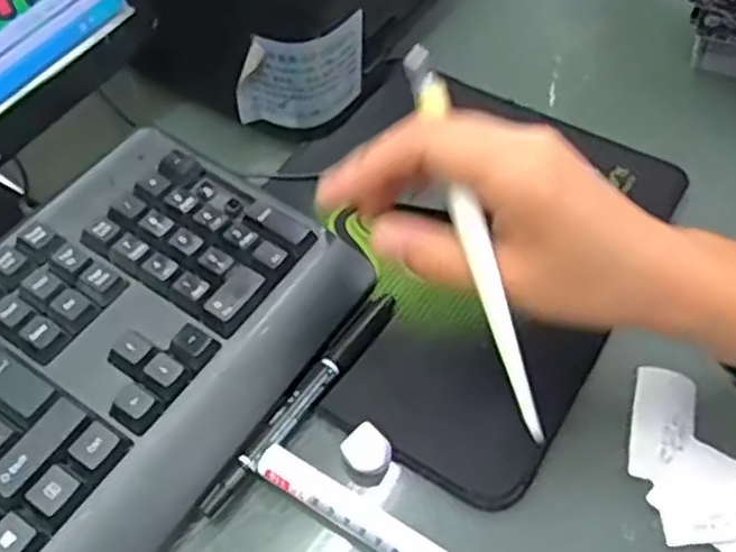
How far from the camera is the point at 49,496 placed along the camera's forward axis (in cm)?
31.7

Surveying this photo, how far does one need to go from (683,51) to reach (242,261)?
33.9cm

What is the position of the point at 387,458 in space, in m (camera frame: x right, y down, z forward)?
(0.009, 0.081, 0.353)

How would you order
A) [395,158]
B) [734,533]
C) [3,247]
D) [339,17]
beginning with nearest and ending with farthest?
[395,158]
[734,533]
[3,247]
[339,17]

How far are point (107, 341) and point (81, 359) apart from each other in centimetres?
1.4

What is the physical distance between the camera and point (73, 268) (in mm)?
378

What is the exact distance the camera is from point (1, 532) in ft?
1.01

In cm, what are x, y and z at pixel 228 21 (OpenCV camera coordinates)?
(-7.7, -14.0, 43.2)

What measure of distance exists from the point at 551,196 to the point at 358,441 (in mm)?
144

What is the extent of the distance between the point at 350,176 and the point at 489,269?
65mm

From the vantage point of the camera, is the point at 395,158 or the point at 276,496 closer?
the point at 395,158

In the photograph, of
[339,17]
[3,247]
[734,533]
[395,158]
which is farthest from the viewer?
[339,17]

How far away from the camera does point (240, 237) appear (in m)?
0.40

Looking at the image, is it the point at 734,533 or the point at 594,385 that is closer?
the point at 734,533

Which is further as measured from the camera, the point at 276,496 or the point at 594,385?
the point at 594,385

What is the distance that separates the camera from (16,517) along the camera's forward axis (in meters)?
0.31

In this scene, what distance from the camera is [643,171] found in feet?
1.59

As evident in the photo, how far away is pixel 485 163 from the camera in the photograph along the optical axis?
28.5cm

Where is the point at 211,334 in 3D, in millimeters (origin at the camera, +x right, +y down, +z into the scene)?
(-74, 28, 371)

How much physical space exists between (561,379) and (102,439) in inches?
8.38

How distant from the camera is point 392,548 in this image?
0.33m

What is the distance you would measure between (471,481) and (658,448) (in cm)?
8.8

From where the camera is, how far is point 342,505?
1.105 feet
